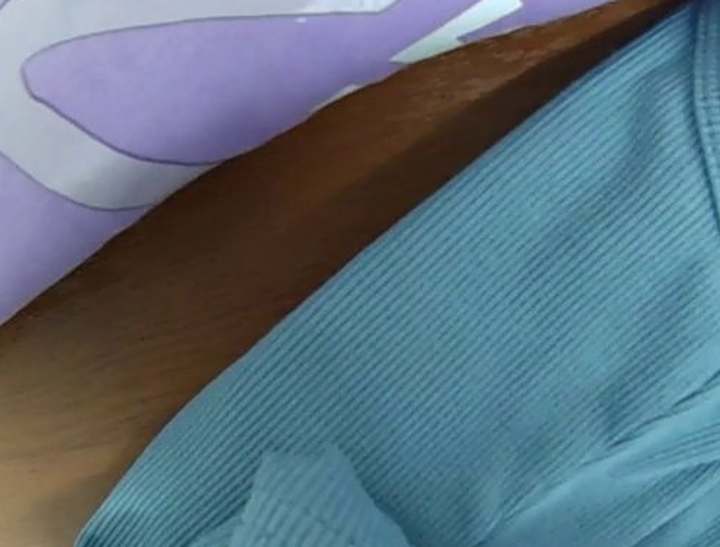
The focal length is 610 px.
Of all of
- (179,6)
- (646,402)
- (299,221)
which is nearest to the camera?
(179,6)

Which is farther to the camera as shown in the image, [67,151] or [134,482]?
[134,482]

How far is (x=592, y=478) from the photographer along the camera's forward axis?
0.098 m

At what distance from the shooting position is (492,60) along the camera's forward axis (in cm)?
11.1

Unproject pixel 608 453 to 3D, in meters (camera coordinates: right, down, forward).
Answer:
(0.043, 0.030, 0.096)

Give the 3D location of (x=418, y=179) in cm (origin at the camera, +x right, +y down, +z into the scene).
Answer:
(1.1, -1.8, 11.4)

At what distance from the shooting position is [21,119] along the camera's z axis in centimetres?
7.7

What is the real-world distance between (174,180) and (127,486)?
0.058 m

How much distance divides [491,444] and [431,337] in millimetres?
21

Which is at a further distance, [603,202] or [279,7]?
[603,202]

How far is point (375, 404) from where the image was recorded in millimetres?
100

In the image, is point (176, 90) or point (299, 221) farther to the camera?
point (299, 221)

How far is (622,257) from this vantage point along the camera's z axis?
0.096m

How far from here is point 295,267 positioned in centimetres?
11.7

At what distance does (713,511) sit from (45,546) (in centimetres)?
15.9

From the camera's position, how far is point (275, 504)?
7.9 cm

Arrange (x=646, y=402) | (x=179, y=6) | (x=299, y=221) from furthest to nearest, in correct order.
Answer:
(x=299, y=221), (x=646, y=402), (x=179, y=6)

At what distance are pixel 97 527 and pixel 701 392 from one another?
11.6 centimetres

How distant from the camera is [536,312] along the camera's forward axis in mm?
98

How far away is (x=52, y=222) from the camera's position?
8.8 cm

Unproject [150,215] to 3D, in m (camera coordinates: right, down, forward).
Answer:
(-0.042, -0.012, 0.118)

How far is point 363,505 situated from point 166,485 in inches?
1.55
